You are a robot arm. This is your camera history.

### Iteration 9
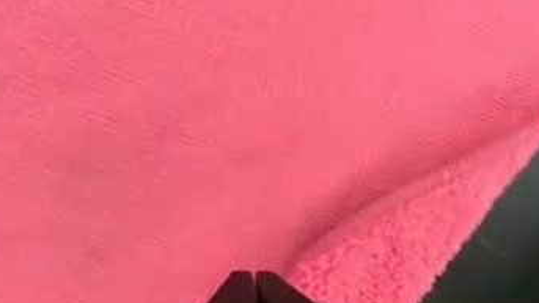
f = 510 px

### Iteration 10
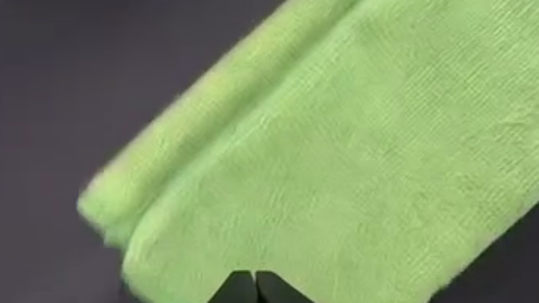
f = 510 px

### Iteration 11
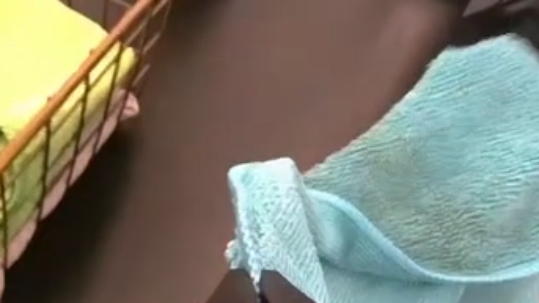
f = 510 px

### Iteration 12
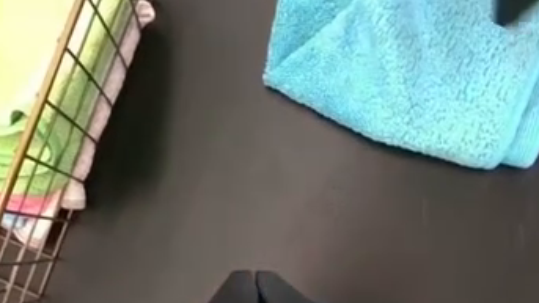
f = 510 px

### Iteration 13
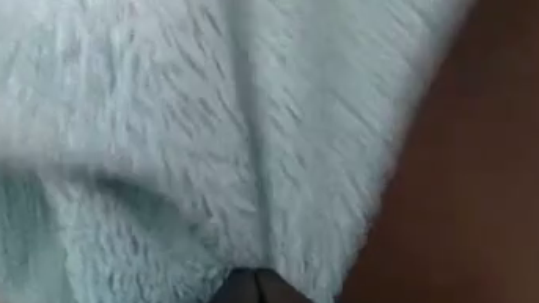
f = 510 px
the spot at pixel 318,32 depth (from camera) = 11.5 centimetres
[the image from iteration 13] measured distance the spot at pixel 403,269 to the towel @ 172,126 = 5.5 centimetres
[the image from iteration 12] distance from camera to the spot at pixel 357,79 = 33.9 centimetres
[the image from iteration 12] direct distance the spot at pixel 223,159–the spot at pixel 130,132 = 7.1 centimetres
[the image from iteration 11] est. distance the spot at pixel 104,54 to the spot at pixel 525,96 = 15.4 centimetres
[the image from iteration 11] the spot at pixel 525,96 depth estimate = 19.6 centimetres
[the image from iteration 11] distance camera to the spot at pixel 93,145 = 27.6 centimetres
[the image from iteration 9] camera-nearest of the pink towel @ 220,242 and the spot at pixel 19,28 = the spot at pixel 19,28
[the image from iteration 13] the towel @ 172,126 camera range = 10.5 centimetres
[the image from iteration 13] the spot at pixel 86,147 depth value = 10.0 centimetres
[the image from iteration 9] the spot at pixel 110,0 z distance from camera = 12.4 centimetres
